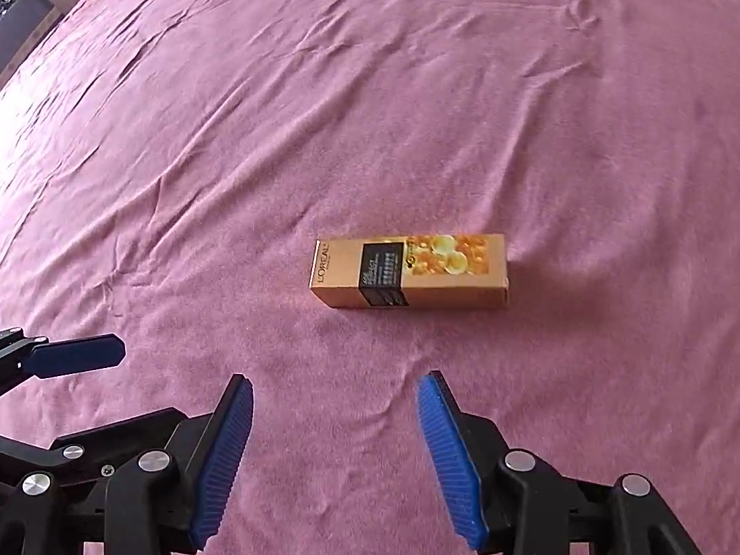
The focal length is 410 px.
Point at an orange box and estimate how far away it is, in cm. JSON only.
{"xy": [428, 271], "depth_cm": 24.4}
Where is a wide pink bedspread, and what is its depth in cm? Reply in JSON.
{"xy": [544, 52], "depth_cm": 31.4}
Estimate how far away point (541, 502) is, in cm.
6.4
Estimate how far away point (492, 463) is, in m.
0.080
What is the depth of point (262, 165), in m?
0.367
